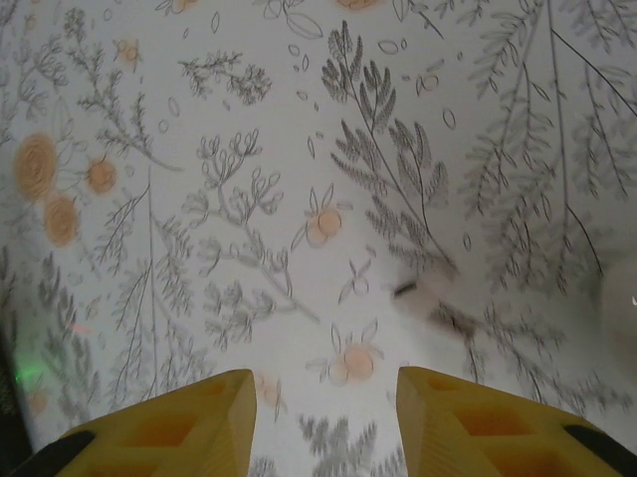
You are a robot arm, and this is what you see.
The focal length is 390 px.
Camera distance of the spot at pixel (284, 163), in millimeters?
Approximately 172 millimeters.
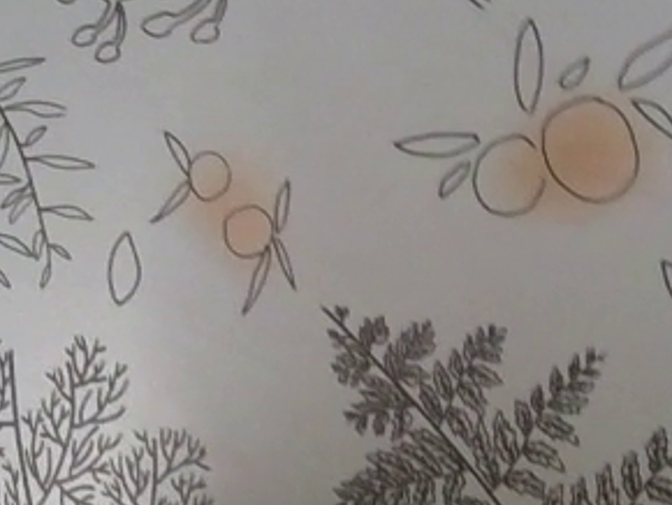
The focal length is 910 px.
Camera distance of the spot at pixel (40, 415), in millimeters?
Approximately 120 millimeters.
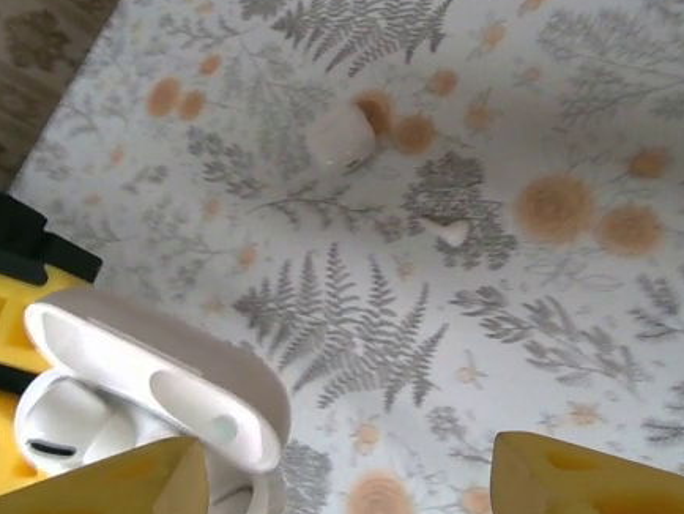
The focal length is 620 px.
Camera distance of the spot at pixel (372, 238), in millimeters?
Approximately 397 millimeters.
